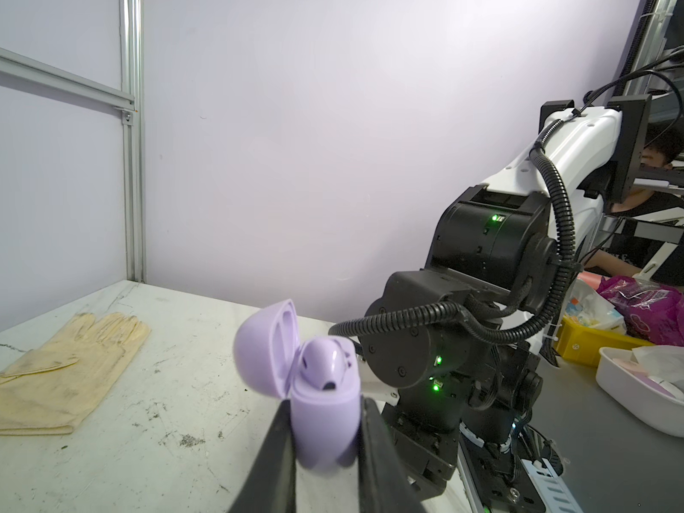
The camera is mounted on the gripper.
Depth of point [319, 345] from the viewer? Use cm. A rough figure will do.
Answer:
8 cm
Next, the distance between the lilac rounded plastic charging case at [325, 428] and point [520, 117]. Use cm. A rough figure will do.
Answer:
72 cm
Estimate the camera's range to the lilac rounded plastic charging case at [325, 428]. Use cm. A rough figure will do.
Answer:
8 cm
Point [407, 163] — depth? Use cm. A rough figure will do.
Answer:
64 cm
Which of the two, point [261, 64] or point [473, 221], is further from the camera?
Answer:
point [261, 64]
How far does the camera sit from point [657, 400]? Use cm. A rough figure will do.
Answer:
50 cm
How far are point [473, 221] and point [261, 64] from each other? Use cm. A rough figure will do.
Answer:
60 cm
